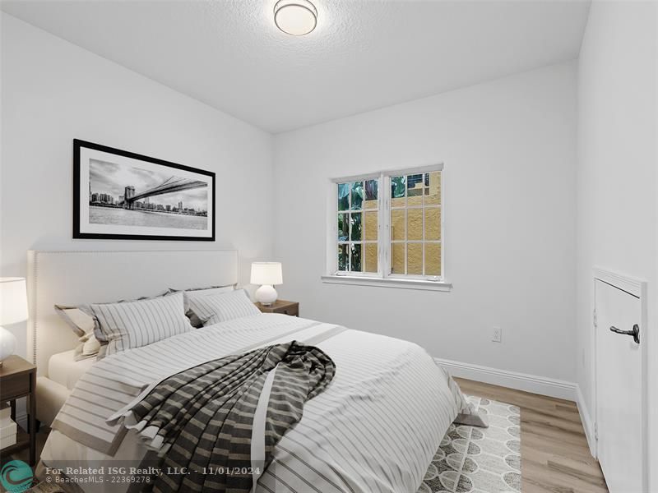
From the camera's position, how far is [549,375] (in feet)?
9.17

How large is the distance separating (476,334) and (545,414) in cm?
79

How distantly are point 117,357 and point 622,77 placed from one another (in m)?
2.80

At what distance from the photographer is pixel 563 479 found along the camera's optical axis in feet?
5.90

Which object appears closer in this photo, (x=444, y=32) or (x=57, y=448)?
(x=57, y=448)

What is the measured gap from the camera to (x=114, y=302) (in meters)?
2.47

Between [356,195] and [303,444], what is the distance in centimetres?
302

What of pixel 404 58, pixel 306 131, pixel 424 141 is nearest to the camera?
pixel 404 58

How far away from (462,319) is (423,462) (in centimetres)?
182

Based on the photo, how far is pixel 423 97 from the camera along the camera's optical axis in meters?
3.34

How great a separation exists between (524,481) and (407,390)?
766mm

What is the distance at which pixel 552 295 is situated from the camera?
9.13 feet

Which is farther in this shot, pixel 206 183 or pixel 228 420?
pixel 206 183

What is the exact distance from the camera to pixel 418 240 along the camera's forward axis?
353 centimetres

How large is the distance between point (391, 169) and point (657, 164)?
2.59m

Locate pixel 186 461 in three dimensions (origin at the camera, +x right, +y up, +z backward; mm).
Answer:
(-522, -787, -1261)

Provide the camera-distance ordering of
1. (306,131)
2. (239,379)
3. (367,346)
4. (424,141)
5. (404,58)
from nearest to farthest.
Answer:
(239,379)
(367,346)
(404,58)
(424,141)
(306,131)

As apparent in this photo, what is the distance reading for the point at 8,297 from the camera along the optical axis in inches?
74.5

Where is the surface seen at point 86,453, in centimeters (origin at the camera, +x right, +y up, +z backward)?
(-110, -94, -156)

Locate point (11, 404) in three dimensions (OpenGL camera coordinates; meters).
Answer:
(-2.00, -1.00, -2.17)

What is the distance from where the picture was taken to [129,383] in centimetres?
168

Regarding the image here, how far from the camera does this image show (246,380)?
5.24 feet

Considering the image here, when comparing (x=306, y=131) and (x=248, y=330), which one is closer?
(x=248, y=330)
